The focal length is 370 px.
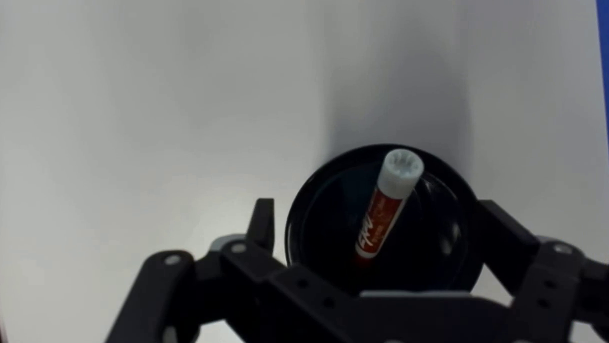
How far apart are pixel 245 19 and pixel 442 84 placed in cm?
15.5

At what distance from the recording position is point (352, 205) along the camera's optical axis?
248 mm

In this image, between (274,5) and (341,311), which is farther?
(274,5)

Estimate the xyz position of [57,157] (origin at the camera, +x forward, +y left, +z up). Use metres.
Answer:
(0.291, 0.196, 0.011)

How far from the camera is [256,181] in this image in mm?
285

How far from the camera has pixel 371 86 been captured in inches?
10.79

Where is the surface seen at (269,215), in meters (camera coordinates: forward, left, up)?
(0.139, 0.014, -0.017)

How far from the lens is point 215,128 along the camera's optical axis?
0.283 m

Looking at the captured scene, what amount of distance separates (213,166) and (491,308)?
23.0 cm

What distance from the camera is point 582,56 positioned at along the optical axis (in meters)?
0.262

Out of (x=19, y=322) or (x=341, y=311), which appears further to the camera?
(x=19, y=322)

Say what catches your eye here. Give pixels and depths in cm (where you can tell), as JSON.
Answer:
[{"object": "marker", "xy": [387, 204], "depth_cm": 18.4}, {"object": "cup", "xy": [325, 198]}]

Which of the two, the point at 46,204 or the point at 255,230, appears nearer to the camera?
the point at 255,230

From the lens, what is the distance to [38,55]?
0.284m

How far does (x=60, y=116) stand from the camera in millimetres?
288

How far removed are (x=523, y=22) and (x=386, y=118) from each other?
117 mm

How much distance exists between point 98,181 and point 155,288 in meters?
0.233

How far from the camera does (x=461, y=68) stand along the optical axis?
0.269 meters
